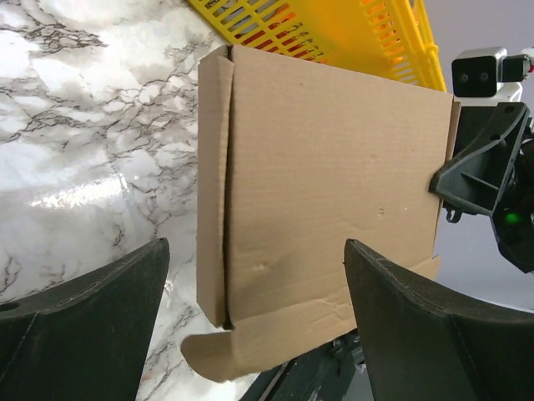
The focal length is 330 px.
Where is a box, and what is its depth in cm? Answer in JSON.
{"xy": [319, 156], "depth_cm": 17.3}
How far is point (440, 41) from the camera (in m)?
0.650
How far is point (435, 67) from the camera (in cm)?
46.0
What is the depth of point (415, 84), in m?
0.503
